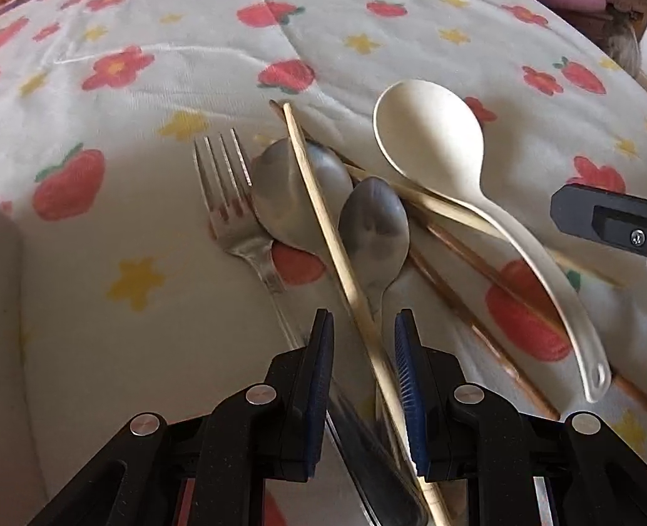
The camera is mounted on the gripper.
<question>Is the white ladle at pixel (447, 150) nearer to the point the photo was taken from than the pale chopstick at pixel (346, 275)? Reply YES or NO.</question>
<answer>NO.</answer>
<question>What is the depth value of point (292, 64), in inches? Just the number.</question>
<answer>8.7</answer>
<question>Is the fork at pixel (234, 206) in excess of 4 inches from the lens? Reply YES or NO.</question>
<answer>YES.</answer>
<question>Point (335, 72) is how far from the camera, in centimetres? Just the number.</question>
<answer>21.9</answer>
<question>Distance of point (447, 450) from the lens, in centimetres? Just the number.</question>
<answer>6.9</answer>
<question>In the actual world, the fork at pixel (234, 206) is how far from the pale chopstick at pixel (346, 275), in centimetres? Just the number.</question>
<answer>6.3</answer>
